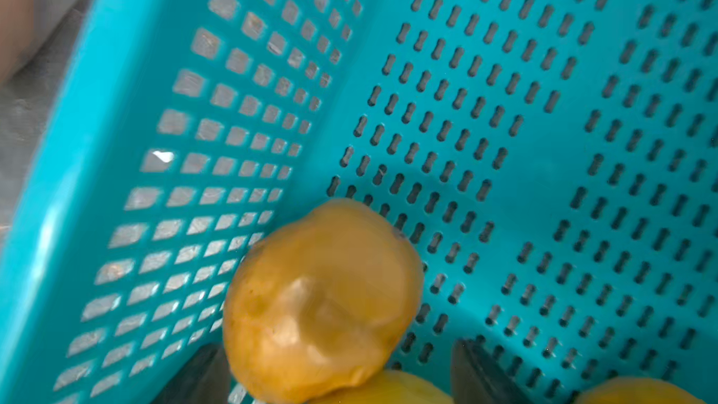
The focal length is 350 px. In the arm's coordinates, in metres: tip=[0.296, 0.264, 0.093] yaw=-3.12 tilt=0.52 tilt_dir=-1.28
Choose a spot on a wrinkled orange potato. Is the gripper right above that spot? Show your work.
Wrinkled orange potato: at (326, 287)
Where the gripper would land: (353, 318)
Offset right in the picture: about -0.010 m
Offset up in the picture: about 0.009 m
Picture right, in the arm's axes = (cos(yaw), sin(yaw)) = (cos(-3.12), sin(-3.12)) = (-1.000, -0.022)
Picture up, in the arm's axes = (-sin(yaw), cos(yaw)) = (0.022, -1.000)
Move = offset right * picture right + offset up * picture up = -0.010 * (-1.000, -0.022) + 0.009 * (0.022, -1.000) = (0.010, -0.009) m
Target = tip + move = (0.296, 0.264) + (0.010, -0.009) = (0.306, 0.255) m
Distance to move = sqrt(0.010^2 + (-0.009)^2) = 0.013 m
Lined up (within 0.02 m)? 0.013 < 0.02, so yes
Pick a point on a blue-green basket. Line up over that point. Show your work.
Blue-green basket: at (533, 46)
Where the gripper would land: (353, 318)
Offset right in the picture: about 0.075 m
Offset up in the picture: about 0.099 m
Picture right, in the arm's axes = (cos(yaw), sin(yaw)) = (cos(-3.12), sin(-3.12)) = (-1.000, -0.022)
Picture up, in the arm's axes = (-sin(yaw), cos(yaw)) = (0.022, -1.000)
Move = offset right * picture right + offset up * picture up = 0.075 * (-1.000, -0.022) + 0.099 * (0.022, -1.000) = (-0.073, -0.101) m
Target = tip + move = (0.296, 0.264) + (-0.073, -0.101) = (0.223, 0.163) m
Distance to move = sqrt((-0.073)^2 + (-0.101)^2) = 0.125 m
Lined up already (within 0.02 m)? 0.125 >= 0.02, so no
